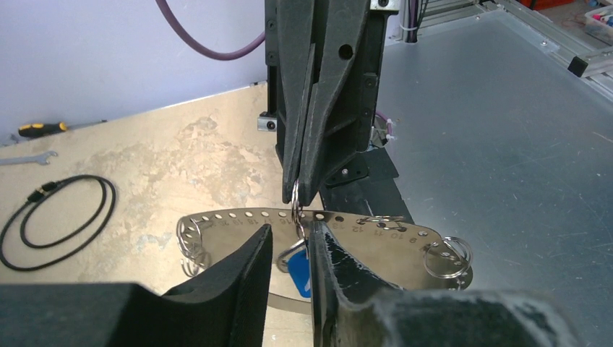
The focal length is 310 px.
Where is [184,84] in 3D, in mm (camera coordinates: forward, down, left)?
(714, -212, 293)

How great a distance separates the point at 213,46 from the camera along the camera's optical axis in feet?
2.159

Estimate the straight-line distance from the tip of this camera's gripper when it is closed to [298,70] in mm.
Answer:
79

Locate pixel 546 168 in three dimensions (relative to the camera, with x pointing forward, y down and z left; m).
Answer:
(0.445, -0.011, -0.340)

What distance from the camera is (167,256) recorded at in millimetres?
448

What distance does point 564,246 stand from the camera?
1.222ft

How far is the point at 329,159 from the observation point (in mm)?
178

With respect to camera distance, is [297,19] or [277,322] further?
[277,322]

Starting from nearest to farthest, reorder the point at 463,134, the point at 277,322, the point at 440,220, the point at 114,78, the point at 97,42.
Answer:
the point at 277,322, the point at 440,220, the point at 463,134, the point at 97,42, the point at 114,78

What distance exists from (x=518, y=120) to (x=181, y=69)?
673 mm

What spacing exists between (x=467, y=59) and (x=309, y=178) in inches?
25.40

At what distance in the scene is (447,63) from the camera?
641 mm

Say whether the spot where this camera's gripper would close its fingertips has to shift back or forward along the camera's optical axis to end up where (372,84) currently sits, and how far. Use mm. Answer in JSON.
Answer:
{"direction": "forward", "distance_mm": 41}

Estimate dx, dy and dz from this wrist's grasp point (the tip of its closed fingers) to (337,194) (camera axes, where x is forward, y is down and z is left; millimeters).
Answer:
(324, 3, -48)

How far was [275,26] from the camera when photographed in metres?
0.181

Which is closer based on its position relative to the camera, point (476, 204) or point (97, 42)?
point (476, 204)

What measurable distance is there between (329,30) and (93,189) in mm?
575

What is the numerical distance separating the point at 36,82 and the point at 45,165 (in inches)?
7.16

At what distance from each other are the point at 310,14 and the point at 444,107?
464 mm

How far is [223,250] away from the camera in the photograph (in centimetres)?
17.1

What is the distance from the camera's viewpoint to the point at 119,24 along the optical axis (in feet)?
1.949

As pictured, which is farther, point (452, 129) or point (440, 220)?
point (452, 129)

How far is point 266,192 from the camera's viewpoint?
49.8 centimetres

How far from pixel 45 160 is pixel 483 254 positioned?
2.658 ft

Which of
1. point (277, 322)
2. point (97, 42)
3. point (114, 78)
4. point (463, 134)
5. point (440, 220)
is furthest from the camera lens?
point (114, 78)

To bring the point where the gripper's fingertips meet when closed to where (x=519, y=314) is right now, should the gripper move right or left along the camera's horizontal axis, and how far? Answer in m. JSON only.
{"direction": "right", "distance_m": 0.030}

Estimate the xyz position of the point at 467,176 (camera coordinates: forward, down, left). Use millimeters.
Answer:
(457, 0, -231)
